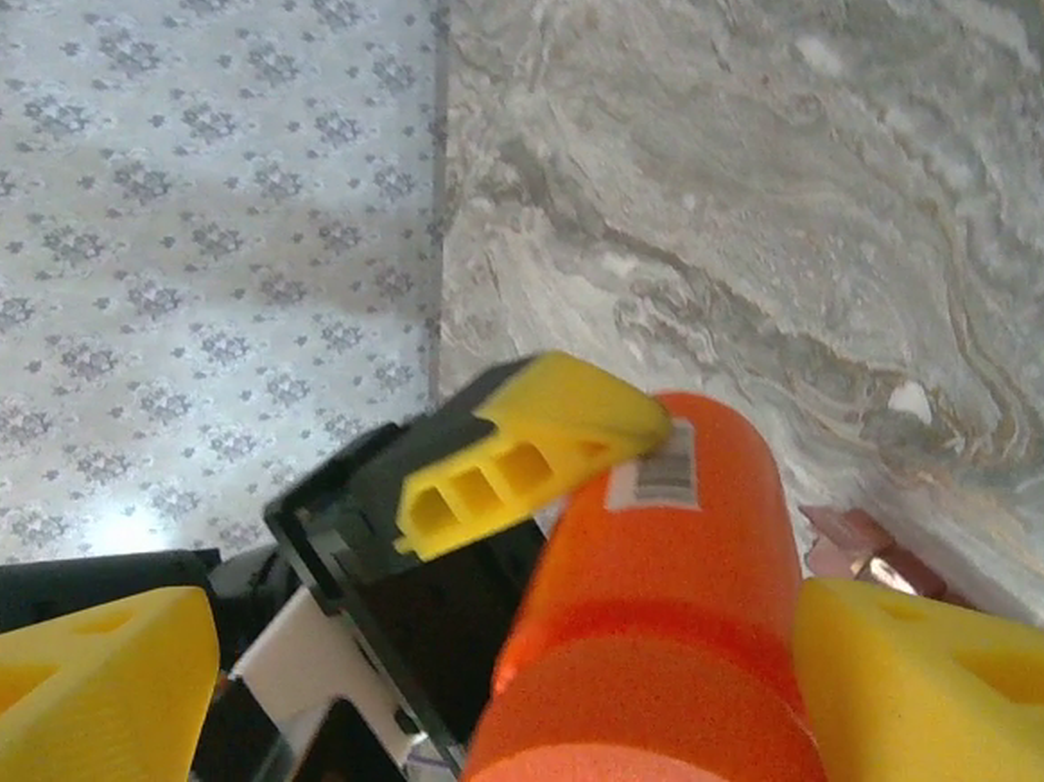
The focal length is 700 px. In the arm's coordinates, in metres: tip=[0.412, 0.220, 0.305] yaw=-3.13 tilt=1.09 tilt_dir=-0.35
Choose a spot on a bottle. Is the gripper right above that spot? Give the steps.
Bottle: pixel (673, 621)
Spot straight below the gripper: (624, 581)
Error right in the picture: about 0.010 m
Error up in the picture: about -0.001 m
Picture right, in the arm's axes = (cos(yaw), sin(yaw)) = (cos(-3.13), sin(-3.13)) = (-1.000, -0.012)
Picture up, in the arm's axes = (-sin(yaw), cos(yaw)) = (0.012, -1.000)
Move = error right * picture right + error up * picture up = 0.010 * (-1.000, -0.012) + (-0.001) * (0.012, -1.000) = (-0.010, 0.001) m
Target = tip + move = (0.412, 0.220) + (-0.010, 0.001) = (0.402, 0.221) m
Length of the move = sqrt((-0.010)^2 + 0.001^2) = 0.010 m
Lined up (within 0.02 m)? 0.010 < 0.02, so yes
